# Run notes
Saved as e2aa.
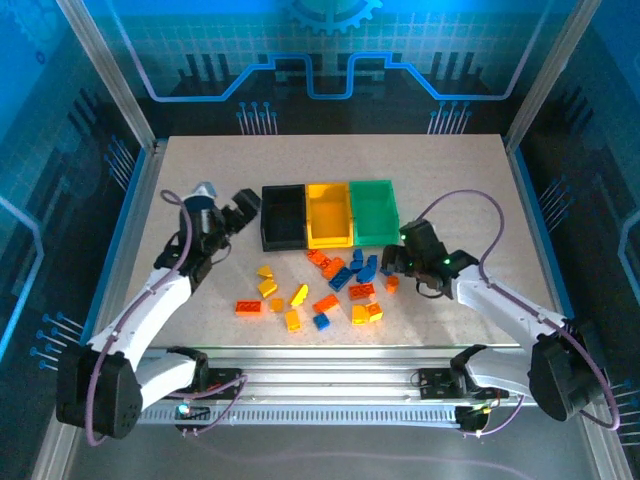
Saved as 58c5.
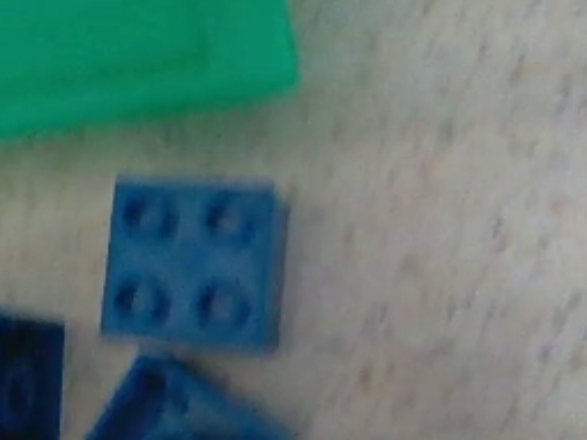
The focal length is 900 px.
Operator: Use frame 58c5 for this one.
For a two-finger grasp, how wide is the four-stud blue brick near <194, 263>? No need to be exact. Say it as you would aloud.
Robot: three centimetres
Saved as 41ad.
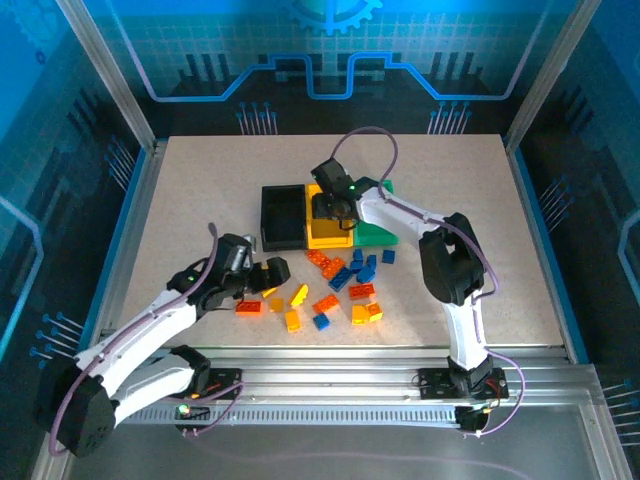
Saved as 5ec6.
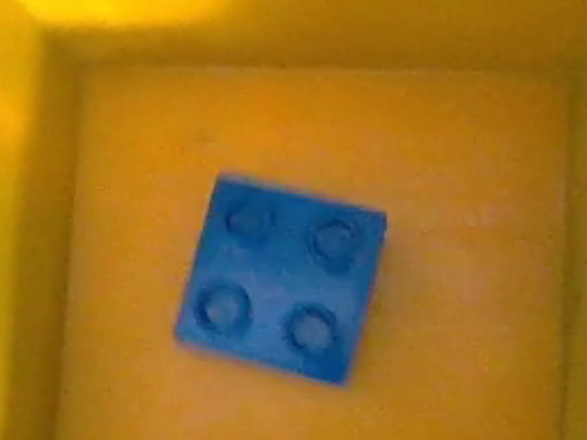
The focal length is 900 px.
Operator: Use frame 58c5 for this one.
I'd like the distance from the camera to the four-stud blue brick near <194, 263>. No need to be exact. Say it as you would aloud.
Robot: seventeen centimetres
